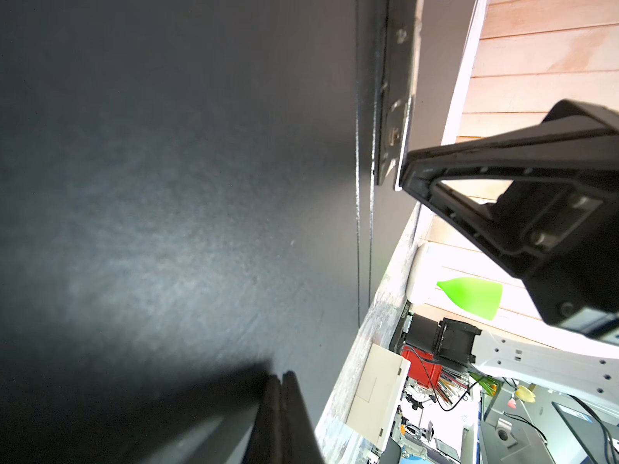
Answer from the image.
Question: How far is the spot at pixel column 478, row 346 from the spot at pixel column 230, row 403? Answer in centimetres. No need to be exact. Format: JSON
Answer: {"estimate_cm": 55}

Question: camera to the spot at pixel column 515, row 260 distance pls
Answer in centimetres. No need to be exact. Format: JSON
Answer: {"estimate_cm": 15}

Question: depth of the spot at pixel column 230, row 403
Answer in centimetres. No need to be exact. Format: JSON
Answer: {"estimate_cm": 7}

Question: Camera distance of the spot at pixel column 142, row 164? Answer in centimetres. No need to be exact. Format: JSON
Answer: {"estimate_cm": 4}

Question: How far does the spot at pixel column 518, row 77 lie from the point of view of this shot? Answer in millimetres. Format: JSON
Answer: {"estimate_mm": 620}

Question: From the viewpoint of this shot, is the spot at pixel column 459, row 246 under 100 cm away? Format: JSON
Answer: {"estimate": true}

